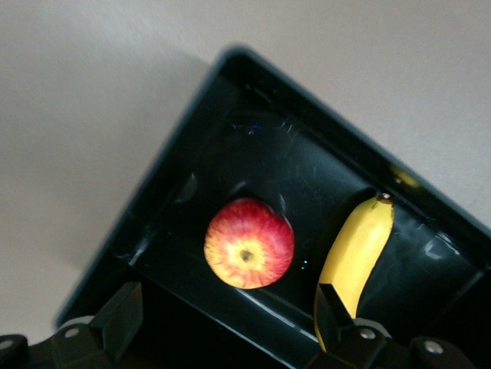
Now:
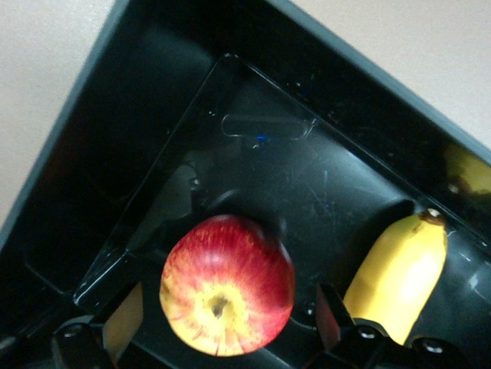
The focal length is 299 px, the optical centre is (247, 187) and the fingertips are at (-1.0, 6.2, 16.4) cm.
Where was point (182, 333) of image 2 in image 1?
[221, 273]
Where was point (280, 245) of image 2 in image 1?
[284, 217]
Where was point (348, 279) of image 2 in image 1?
[330, 242]
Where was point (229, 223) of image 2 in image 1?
[252, 202]
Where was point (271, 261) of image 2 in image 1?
[279, 226]
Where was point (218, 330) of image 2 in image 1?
[245, 270]
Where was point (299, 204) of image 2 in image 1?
[296, 190]
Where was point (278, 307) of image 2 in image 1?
[284, 254]
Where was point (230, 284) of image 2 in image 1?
[254, 240]
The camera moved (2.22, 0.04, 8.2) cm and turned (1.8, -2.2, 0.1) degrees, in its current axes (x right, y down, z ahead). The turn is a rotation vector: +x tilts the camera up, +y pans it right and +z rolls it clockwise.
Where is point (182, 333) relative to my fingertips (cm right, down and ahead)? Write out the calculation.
Match in image 1: (221, 273)
Lens distortion: small
With the camera's turn undone = (221, 273) rotated by (-1.8, 2.2, -0.1) degrees = (233, 283)
Shift in x = 233 - 182 = 51 px
Pixels from centre = 233 - 247 = -14 px
Depth = (focal length * move right - pixels from centre * move ahead) / shift = (299 * 2.22 - (-14) * 8.2) / 51 = (663.78 - (-114.8)) / 51 = 778.58 / 51 = 15.3 cm
Right of the camera = (x - centre x) * depth / focal length = (182 - 247) * 15.3 / 299 = -3.3 cm
Down from the camera = (y - centre y) * depth / focal length = (333 - 187) * 15.3 / 299 = 7.5 cm
From the fingertips = (right, down, depth) - fingertips = (-3.3, 7.5, 15.3) - (-1.0, 6.2, 16.4) = (-2.3, 1.3, -1.1) cm
Between the fingers? maybe
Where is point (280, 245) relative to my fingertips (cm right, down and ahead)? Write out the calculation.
Match in image 1: (284, 217)
Lens distortion: small
With the camera's turn undone = (284, 217) rotated by (-1.8, 2.2, -0.1) degrees = (296, 227)
Shift in y = 227 - 245 = -18 px
Pixels from centre = 227 - 187 = 40 px
Depth = (focal length * move down - pixels from centre * move ahead) / shift = (299 * 0.04 - 40 * 8.2) / (-18) = (11.96 - 328) / (-18) = -316.04 / (-18) = 17.6 cm
Right of the camera = (x - centre x) * depth / focal length = (280 - 247) * 17.6 / 299 = 1.9 cm
Down from the camera = (y - centre y) * depth / focal length = (245 - 187) * 17.6 / 299 = 3.4 cm
From the fingertips = (right, down, depth) - fingertips = (1.9, 3.4, 17.6) - (-1.0, 6.2, 16.4) = (2.9, -2.8, 1.2) cm
Between the fingers? no
